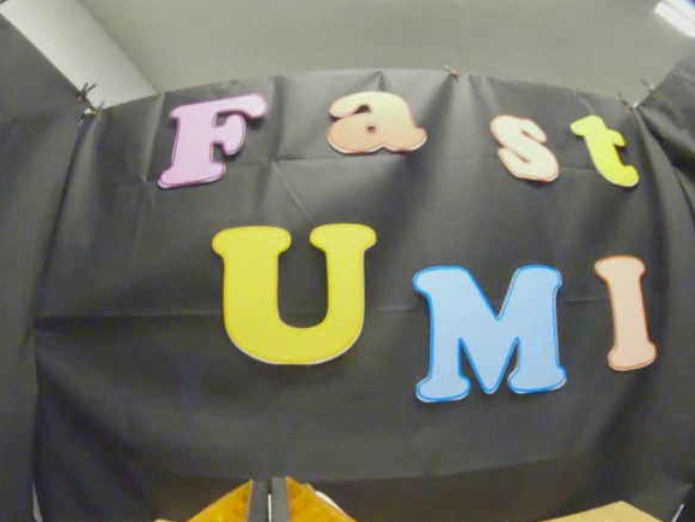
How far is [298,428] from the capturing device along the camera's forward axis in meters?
0.706

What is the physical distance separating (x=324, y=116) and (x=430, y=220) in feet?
1.444

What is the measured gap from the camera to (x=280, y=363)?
74.8 centimetres

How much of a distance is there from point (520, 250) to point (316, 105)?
69.5cm

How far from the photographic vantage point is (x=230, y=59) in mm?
2480

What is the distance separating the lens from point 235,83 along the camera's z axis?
110.1 centimetres

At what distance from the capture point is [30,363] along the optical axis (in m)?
0.715

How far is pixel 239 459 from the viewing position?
674 millimetres

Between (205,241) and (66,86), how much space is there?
944 millimetres

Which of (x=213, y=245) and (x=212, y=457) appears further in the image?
(x=213, y=245)

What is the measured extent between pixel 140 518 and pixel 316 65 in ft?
10.122

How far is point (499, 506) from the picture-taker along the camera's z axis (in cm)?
63.0

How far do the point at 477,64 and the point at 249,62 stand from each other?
166.5 centimetres

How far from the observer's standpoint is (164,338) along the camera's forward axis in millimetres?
759

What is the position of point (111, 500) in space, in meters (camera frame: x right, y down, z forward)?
(-0.542, 0.646, 0.615)

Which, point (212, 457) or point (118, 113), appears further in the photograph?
point (118, 113)

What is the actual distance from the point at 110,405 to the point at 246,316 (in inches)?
16.18

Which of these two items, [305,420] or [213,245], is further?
[213,245]

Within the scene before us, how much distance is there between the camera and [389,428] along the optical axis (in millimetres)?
708

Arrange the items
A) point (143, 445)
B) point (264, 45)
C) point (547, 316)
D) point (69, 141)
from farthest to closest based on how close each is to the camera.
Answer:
point (264, 45) > point (69, 141) > point (547, 316) > point (143, 445)

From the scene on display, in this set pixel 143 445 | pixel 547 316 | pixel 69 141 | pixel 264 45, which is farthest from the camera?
pixel 264 45

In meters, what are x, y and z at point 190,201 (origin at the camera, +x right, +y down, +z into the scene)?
(-0.385, -0.178, 0.901)

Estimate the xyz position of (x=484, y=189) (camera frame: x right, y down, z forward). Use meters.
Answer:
(0.347, -0.207, 0.910)
